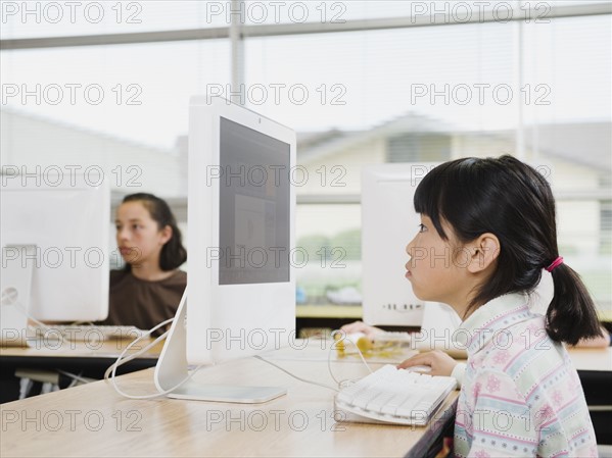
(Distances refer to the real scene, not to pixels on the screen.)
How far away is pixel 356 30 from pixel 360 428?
3260 millimetres

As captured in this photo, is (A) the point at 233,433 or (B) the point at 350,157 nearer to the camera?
(A) the point at 233,433

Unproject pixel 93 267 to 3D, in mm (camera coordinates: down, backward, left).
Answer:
(110, -2063, 601)

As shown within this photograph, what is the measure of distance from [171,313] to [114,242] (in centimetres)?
122

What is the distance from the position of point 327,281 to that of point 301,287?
0.46 feet

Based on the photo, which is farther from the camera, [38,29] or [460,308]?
[38,29]

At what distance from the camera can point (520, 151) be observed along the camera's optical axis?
3800 mm

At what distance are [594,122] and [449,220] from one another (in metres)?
2.83

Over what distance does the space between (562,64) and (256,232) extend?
9.46ft

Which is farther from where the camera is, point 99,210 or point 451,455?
point 99,210

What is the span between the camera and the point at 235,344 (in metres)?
1.22

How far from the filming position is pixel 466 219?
3.75 ft

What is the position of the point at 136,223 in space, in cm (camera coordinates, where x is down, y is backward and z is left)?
(-2, -319, 74)

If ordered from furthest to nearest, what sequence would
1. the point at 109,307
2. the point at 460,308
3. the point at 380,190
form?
the point at 109,307 → the point at 380,190 → the point at 460,308

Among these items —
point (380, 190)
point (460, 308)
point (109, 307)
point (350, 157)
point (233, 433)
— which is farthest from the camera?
point (350, 157)

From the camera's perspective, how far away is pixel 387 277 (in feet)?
6.22

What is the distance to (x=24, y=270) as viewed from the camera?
2.07 m

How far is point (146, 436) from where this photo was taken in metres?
1.00

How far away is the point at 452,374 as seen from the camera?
1.44 metres

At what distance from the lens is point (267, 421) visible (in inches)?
44.0

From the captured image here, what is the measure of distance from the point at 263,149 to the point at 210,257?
0.98ft

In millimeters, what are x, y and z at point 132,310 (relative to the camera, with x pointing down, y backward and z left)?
(352, -3141, 748)

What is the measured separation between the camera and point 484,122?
3833 millimetres
